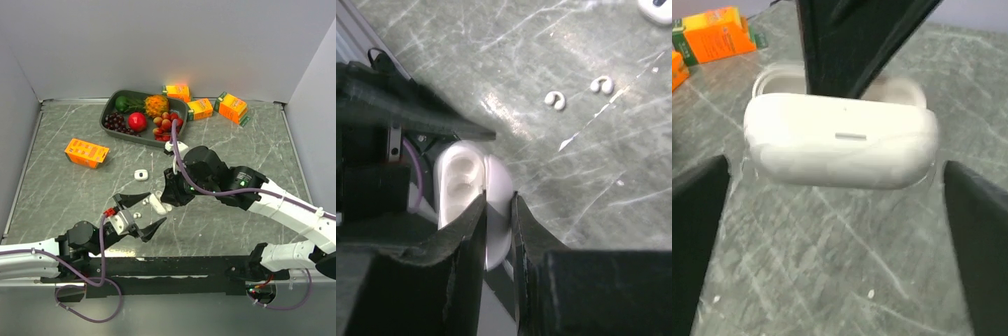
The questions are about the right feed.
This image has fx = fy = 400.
Q: What's the lateral misalignment of the case at pixel <842, 140> relative to the jaws?
A: Right by 0.3 cm
